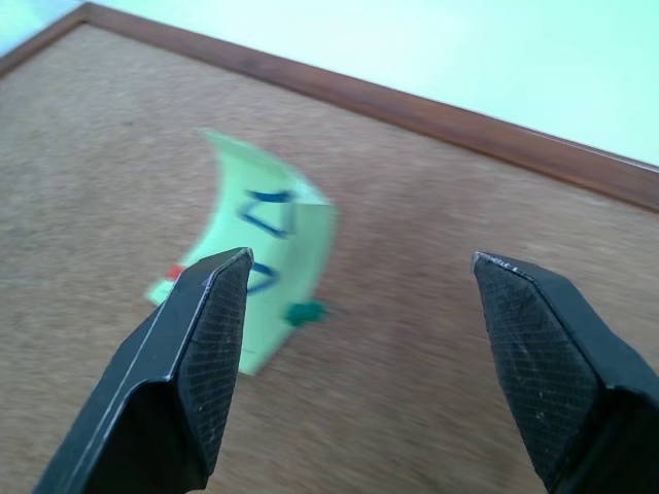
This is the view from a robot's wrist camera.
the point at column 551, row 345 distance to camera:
2.7 inches.
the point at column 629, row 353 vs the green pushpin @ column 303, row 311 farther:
The green pushpin @ column 303, row 311.
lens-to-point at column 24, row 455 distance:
5.1 inches.
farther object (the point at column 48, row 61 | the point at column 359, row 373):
The point at column 48, row 61.
